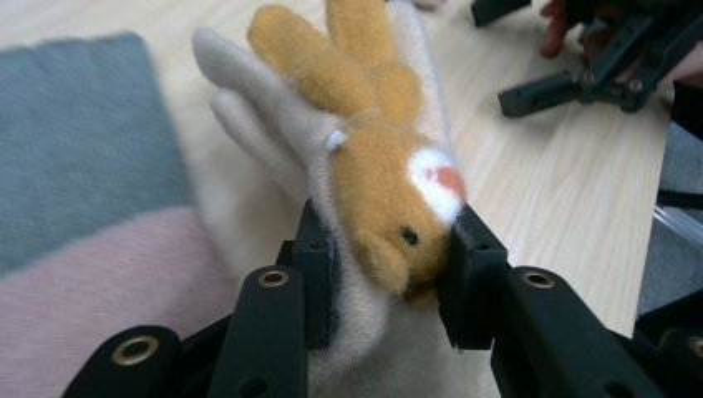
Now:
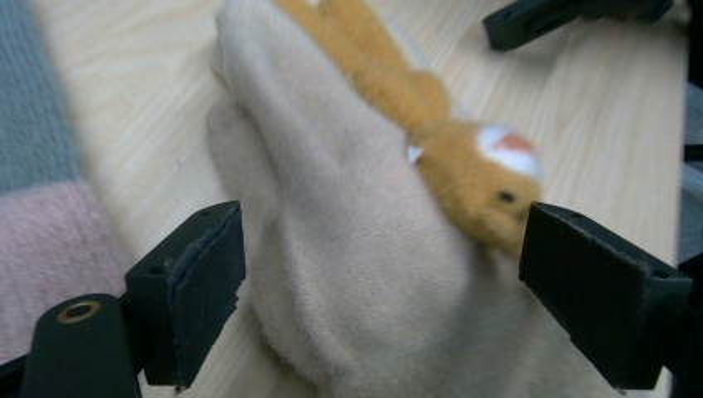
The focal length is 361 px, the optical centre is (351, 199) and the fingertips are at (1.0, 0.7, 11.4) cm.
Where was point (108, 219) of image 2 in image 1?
[211, 237]
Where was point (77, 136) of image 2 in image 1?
[186, 168]
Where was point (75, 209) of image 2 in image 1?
[190, 228]
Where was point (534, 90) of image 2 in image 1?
[536, 153]
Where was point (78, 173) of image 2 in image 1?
[189, 199]
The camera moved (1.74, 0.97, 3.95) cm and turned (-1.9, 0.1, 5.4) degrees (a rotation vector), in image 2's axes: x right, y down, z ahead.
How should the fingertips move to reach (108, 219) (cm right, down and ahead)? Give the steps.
In image 1: (211, 237)
Lens distortion: small
Corrected for the turn = (211, 237) rotated by (1.9, -0.1, -5.4) degrees = (214, 238)
Parallax in x = 214 − 108 = 106 px
Pixels from centre = 214 − 351 = -137 px
Depth = (focal length × move right − pixels from centre × move ahead) ÷ parallax = (361 × 1.74 − (-137) × 3.95) ÷ 106 = (628.14 − (-541.15)) ÷ 106 = 1169.29 ÷ 106 = 11.0 cm
Right of the camera = (x − centre x) × depth ÷ focal length = (108 − 351) × 11.0 ÷ 361 = -7.4 cm
Down from the camera = (y − centre y) × depth ÷ focal length = (219 − 199) × 11.0 ÷ 361 = 0.6 cm
From the fingertips = (right, down, depth) − fingertips = (-7.4, 0.6, 11.0) − (1.0, 0.7, 11.4) = (-8.4, -0.1, -0.4) cm
Between the fingers? no
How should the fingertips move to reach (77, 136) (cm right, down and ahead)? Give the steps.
In image 1: (186, 168)
Lens distortion: small
Corrected for the turn = (186, 168) rotated by (1.9, -0.1, -5.4) degrees = (182, 172)
Parallax in x = 182 − 77 = 105 px
Pixels from centre = 182 − 351 = -169 px
Depth = (focal length × move right − pixels from centre × move ahead) ÷ parallax = (361 × 1.74 − (-169) × 3.95) ÷ 105 = (628.14 − (-667.55)) ÷ 105 = 1295.69 ÷ 105 = 12.3 cm
Right of the camera = (x − centre x) × depth ÷ focal length = (77 − 351) × 12.3 ÷ 361 = -9.3 cm
Down from the camera = (y − centre y) × depth ÷ focal length = (136 − 199) × 12.3 ÷ 361 = -2.1 cm
From the fingertips = (right, down, depth) − fingertips = (-9.3, -2.1, 12.3) − (1.0, 0.7, 11.4) = (-10.3, -2.8, 0.9) cm
Between the fingers? no
